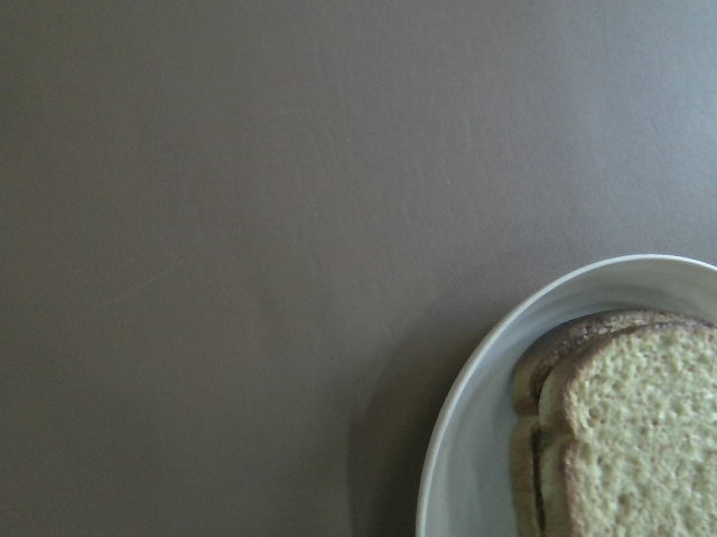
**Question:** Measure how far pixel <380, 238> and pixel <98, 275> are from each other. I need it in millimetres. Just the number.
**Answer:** 99

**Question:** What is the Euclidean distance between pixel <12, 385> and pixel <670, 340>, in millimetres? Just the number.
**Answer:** 221

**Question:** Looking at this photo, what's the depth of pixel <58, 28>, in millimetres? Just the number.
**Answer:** 175

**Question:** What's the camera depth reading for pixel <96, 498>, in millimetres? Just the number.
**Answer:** 166

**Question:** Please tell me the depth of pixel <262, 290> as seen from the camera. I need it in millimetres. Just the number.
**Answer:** 185

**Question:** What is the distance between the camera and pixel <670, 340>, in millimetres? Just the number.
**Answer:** 185

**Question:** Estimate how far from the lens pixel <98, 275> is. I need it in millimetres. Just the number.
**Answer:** 172

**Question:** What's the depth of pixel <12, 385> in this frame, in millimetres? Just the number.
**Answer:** 163

